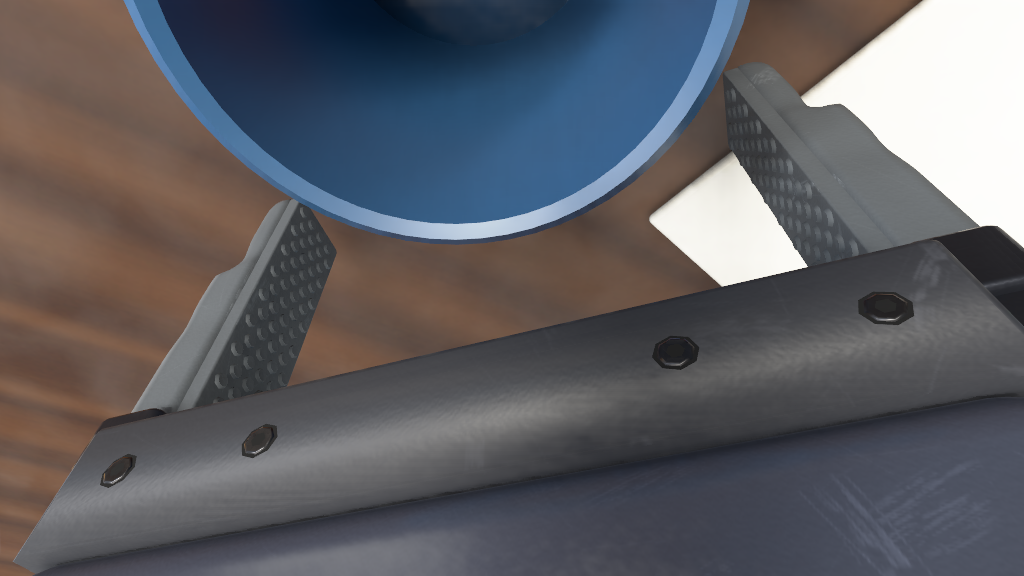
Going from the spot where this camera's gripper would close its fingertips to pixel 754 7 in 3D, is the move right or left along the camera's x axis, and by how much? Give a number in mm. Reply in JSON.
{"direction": "right", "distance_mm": 64}

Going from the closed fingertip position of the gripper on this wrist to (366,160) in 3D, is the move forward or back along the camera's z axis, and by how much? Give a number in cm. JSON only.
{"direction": "back", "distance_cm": 5.4}

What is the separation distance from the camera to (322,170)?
90 millimetres

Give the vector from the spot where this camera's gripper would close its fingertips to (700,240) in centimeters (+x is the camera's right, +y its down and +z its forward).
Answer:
(6.4, 1.5, 4.1)

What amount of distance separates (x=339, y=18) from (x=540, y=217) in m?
0.070

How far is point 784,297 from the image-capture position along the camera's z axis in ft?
0.206

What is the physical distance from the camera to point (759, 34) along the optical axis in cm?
15.5

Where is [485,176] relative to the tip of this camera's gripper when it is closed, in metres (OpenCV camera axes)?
(-0.004, 0.011, -0.051)

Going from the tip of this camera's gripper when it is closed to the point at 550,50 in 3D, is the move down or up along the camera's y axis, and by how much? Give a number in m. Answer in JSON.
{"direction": "up", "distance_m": 0.023}

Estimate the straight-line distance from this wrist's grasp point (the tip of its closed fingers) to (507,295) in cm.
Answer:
7.0

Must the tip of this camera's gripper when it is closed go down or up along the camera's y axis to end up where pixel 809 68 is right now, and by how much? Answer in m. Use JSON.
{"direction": "up", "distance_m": 0.030}

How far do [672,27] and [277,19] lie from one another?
0.216ft

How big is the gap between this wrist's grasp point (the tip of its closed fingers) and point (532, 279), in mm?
64

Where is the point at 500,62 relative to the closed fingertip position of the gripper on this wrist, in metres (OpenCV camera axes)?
(-0.002, -0.023, -0.013)

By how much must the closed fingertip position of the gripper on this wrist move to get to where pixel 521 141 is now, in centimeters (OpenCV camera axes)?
(0.2, 0.4, -4.5)

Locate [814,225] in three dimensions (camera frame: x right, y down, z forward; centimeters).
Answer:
(5.2, -1.1, 10.0)

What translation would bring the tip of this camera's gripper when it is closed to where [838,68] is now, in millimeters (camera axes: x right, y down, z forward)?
(90, -29, 7)

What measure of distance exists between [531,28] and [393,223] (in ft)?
0.274

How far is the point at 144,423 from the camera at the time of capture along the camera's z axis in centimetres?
8.0

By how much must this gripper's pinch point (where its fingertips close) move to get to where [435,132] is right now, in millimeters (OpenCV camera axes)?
(-14, 1, -40)
